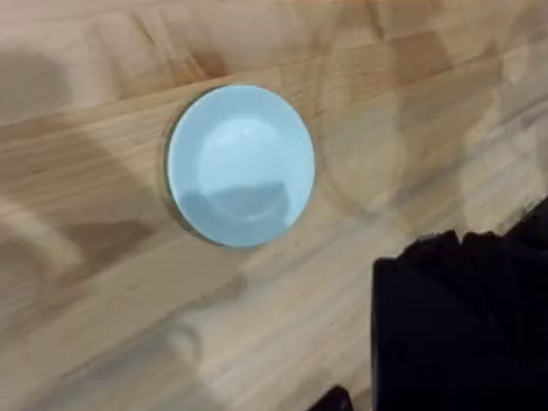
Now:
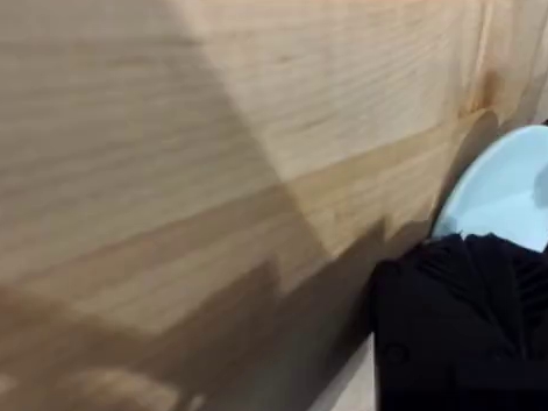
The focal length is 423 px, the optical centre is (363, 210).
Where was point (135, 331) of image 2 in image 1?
out of view
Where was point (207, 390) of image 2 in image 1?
out of view
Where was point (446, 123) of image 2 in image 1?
[137, 96]
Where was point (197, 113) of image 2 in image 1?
out of view
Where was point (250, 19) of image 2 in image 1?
out of view
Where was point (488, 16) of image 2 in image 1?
[152, 19]
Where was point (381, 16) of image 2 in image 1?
out of view
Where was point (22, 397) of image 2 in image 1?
out of view
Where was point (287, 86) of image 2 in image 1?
out of view
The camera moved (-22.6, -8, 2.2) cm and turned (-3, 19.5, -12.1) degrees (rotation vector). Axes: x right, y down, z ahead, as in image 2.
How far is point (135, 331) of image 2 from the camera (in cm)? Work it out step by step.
In image 1: out of view, so can't triangulate
Depth by eye ≈ 7.0 cm
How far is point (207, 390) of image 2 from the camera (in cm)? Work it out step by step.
In image 1: out of view, so can't triangulate
Depth by eye ≈ 9.2 cm
